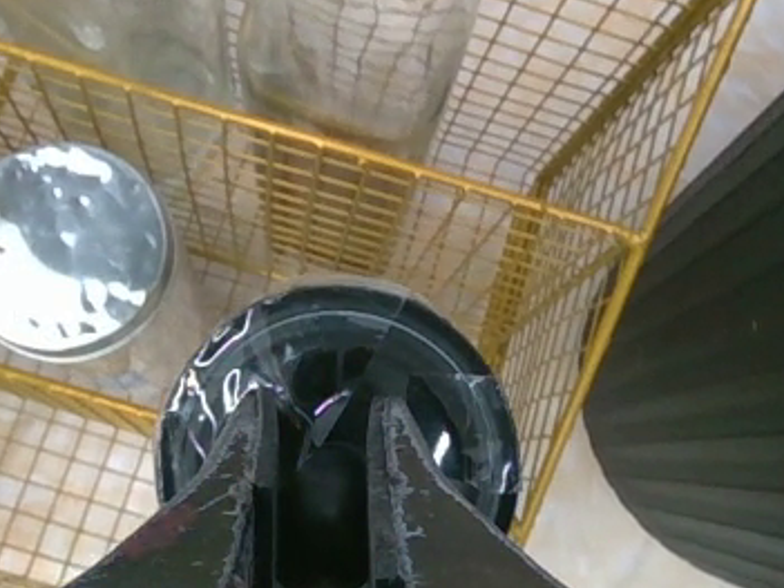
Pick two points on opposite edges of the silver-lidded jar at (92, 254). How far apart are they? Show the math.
Physical span ≈ 5.5 cm
Endpoints: (27, 353), (145, 177)
Span in pixels = √((145 − 27)² + (353 − 177)²) = 212 px
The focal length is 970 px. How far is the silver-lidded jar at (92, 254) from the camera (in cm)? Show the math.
Distance from the camera = focal length × physical span / span in pixels = 970 × 5.5 / 212 = 25.2 cm
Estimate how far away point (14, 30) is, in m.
0.248
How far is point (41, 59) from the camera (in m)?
0.243
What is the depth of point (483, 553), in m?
0.086
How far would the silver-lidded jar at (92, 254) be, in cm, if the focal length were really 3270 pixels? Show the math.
Distance from the camera = focal length × physical span / span in pixels = 3270 × 5.5 / 212 = 84.8 cm
